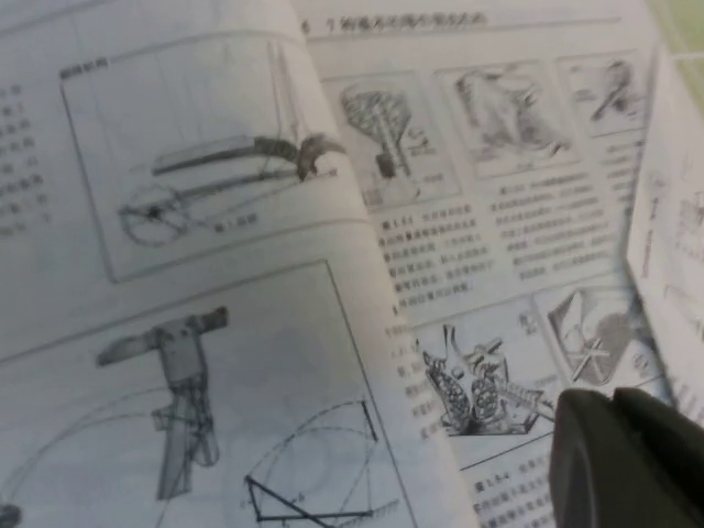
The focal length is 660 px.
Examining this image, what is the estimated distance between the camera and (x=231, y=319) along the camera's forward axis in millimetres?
177

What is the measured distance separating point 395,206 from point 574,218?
75 mm

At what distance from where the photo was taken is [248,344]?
17.6cm

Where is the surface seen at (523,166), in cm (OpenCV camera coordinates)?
(6.6, -4.0, 25.0)

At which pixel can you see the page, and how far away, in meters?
(495, 220), 0.236 meters

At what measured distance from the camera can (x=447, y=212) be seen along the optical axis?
0.23 meters

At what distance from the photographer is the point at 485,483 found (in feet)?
0.65

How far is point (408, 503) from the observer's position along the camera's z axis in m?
0.18

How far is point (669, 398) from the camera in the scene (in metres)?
0.24

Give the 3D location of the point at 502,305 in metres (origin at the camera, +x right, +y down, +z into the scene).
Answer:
(0.052, 0.011, 0.223)

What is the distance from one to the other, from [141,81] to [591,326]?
6.60 inches

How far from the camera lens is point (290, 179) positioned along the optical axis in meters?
0.19

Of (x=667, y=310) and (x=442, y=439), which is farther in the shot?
(x=667, y=310)

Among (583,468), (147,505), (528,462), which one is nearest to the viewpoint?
(583,468)

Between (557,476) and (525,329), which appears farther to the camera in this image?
(525,329)

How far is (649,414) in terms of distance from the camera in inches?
3.93

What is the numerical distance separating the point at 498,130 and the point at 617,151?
0.06 meters

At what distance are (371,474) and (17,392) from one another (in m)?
0.09
